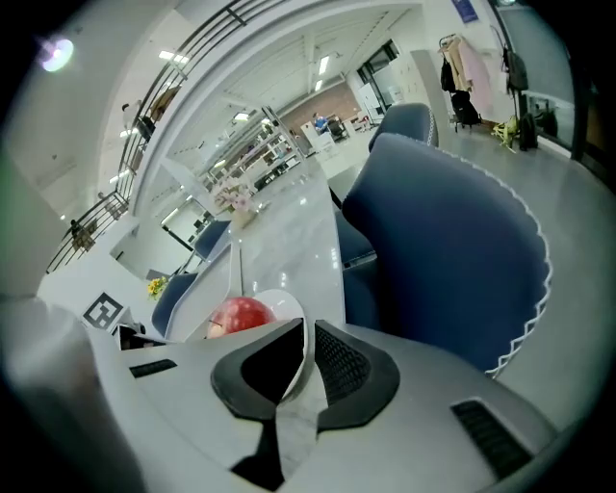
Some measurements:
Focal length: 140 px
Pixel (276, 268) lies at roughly 26.1 centimetres from the camera.
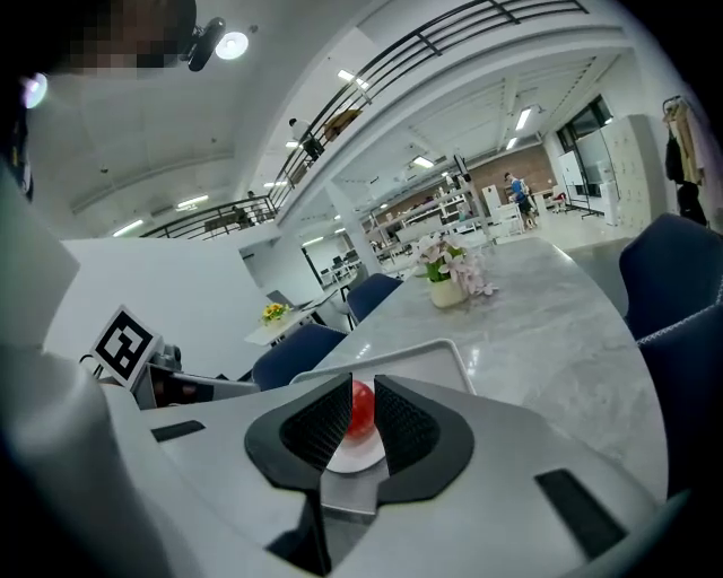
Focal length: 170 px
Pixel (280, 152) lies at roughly 465.6 centimetres from the camera.
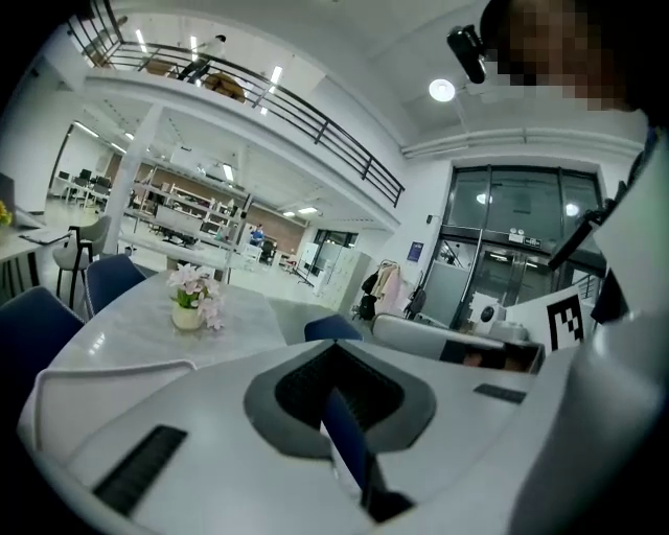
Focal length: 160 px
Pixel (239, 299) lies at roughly 79.2 centimetres from the camera.
